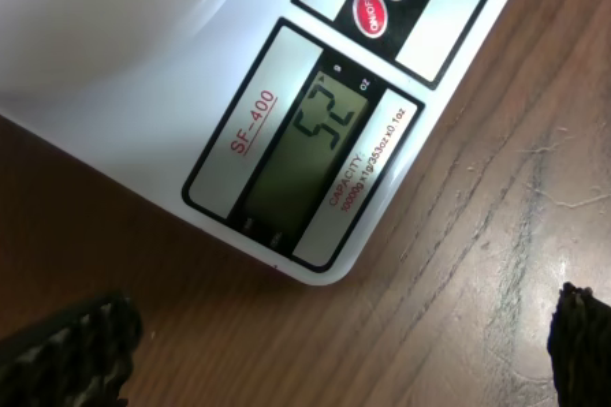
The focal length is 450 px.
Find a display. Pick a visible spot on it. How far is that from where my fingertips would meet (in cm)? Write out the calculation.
Where the fingertips would meet: at (344, 319), depth: about 9.5 cm
Display: at (293, 182), depth: about 14.8 cm
Ahead = object depth - fingertip depth = 14.8 - 9.5 = 5.3 cm
Right of the fingertips: about -1.8 cm
Down from the fingertips: about -2.7 cm
Total distance = sqrt(ahead^2 + right^2 + down^2) = sqrt(5.3^2 + (-1.8)^2 + (-2.7)^2) = 6.2 cm
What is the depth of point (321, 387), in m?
0.17
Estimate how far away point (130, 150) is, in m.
0.14
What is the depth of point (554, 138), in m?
0.17
